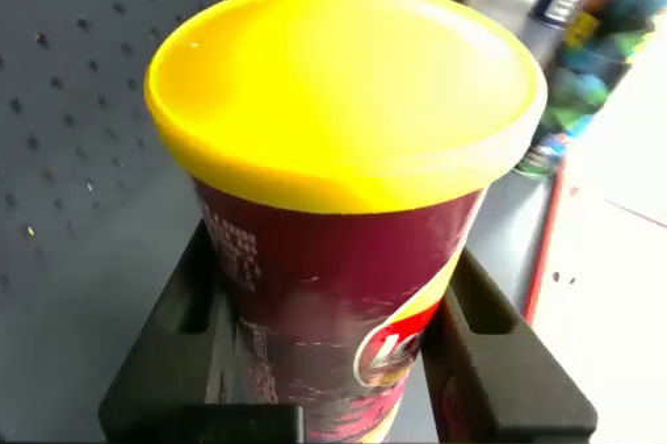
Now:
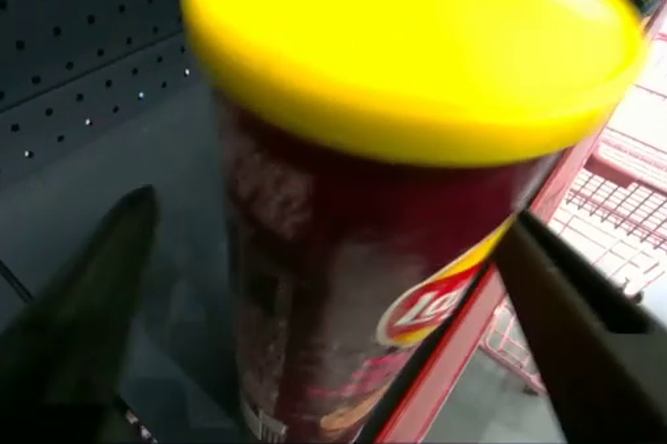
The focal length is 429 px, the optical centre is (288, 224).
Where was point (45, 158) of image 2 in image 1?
[55, 250]
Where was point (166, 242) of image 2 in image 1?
hidden
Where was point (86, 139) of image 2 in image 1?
[94, 223]
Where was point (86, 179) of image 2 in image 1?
[103, 270]
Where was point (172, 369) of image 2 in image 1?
out of view
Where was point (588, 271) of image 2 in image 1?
on the gripper
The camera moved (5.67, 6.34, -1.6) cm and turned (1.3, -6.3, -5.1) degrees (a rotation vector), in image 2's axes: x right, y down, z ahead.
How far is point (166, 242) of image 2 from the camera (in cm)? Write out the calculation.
In image 1: hidden, so can't triangulate
Depth by eye: about 29.4 cm
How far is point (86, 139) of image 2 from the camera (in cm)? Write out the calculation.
In image 1: (94, 223)
Lens distortion: small
Corrected for the turn = (94, 223) rotated by (-1.3, 6.3, 5.1) degrees = (149, 218)
Disparity in y = 218 - 139 = 79 px
Pixels from centre = 218 - 224 = -6 px
Depth = (focal length * move down - pixels from centre * move ahead) / disparity = (429 * 6.34 - (-6) * (-1.6)) / 79 = (2719.86 - 9.6) / 79 = 2710.26 / 79 = 34.3 cm
